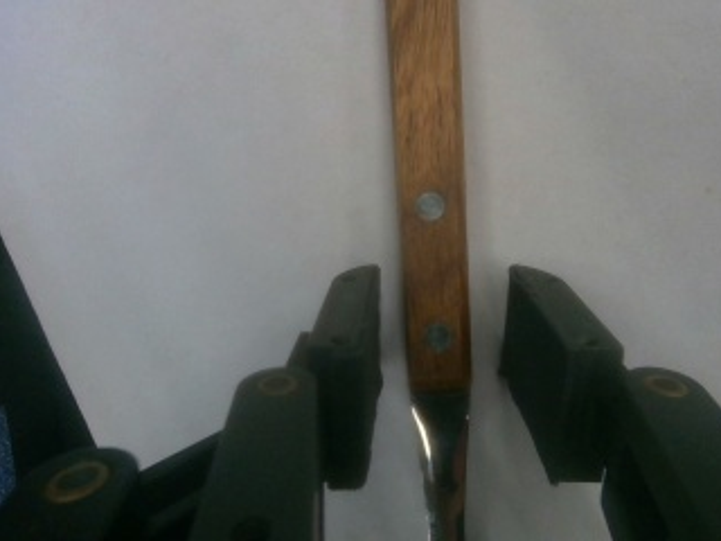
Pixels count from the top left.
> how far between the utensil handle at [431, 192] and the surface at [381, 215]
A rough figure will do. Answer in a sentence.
The distance of the utensil handle at [431, 192] from the surface at [381, 215] is about 17 mm.
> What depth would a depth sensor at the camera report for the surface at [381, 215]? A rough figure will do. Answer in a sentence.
The surface at [381, 215] lies at roughly 116 mm from the camera.
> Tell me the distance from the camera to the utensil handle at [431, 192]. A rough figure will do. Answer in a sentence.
The distance between the lens and the utensil handle at [431, 192] is 102 mm.
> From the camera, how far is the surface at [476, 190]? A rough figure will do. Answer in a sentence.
Judging by eye, the surface at [476, 190] is 112 mm from the camera.
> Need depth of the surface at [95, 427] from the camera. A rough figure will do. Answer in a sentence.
The camera's distance to the surface at [95, 427] comes out to 126 mm.
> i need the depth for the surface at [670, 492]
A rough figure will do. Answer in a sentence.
The camera's distance to the surface at [670, 492] comes out to 49 mm.
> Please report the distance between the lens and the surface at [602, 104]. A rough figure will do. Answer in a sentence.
The camera sees the surface at [602, 104] at a depth of 108 mm.
